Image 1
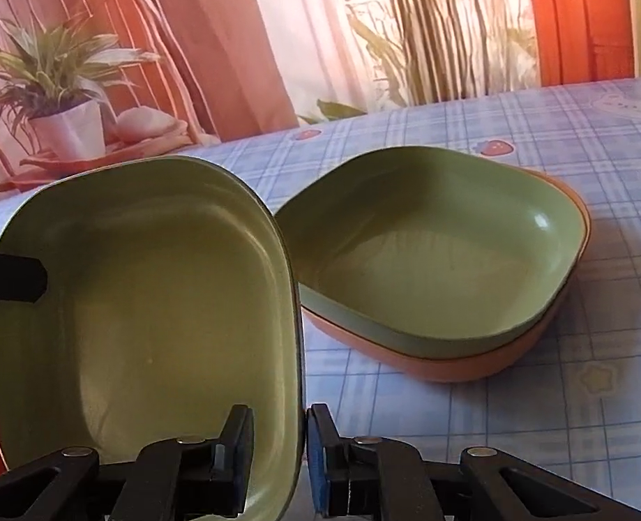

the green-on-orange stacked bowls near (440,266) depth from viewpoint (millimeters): 285
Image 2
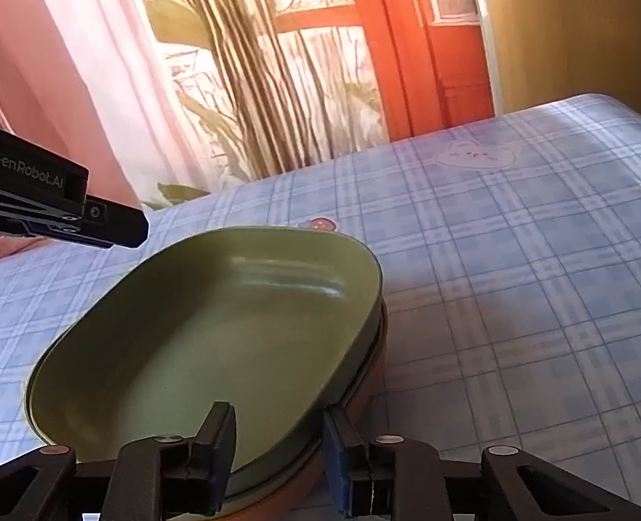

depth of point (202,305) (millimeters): 275
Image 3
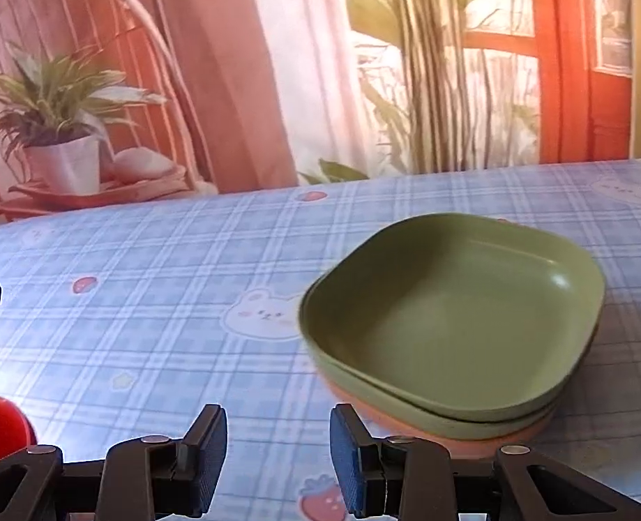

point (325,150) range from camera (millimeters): 601
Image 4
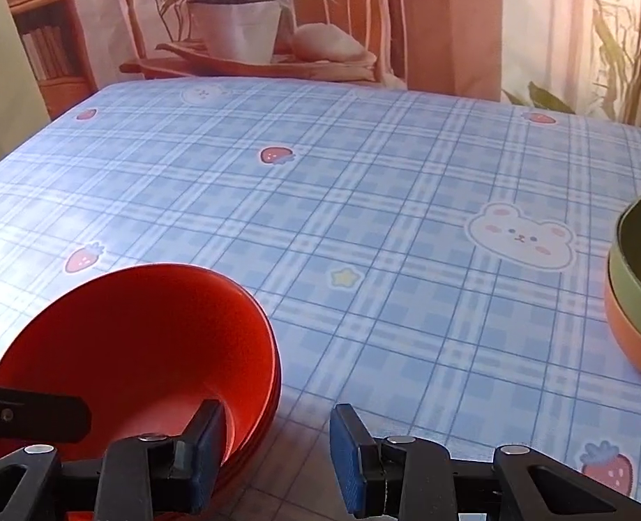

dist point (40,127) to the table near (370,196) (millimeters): 961
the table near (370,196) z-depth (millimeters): 339
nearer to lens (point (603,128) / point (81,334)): point (81,334)
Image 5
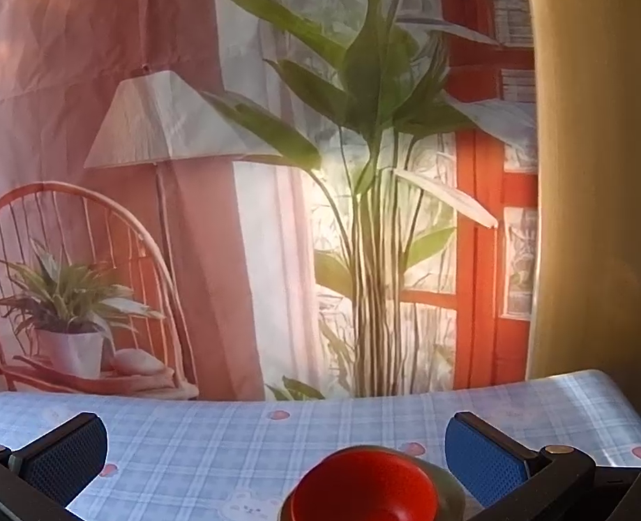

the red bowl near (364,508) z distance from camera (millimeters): 428
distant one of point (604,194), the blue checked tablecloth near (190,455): point (604,194)
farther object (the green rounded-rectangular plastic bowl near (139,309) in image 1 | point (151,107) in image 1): point (151,107) in image 1
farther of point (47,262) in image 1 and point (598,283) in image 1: point (598,283) in image 1
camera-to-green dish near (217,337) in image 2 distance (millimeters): 237
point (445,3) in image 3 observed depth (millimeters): 465
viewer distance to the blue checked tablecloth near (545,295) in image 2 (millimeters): 245
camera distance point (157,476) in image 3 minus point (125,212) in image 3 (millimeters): -469
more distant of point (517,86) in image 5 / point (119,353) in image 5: point (119,353) in image 5
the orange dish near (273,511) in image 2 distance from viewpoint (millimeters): 168
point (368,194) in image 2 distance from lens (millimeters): 372
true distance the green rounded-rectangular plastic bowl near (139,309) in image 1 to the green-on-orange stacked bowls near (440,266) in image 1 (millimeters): 169
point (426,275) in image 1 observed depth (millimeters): 281
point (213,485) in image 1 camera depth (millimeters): 87
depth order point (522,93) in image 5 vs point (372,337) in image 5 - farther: point (372,337) in image 5
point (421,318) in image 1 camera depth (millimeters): 261
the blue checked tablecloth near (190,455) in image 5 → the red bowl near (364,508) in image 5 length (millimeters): 240
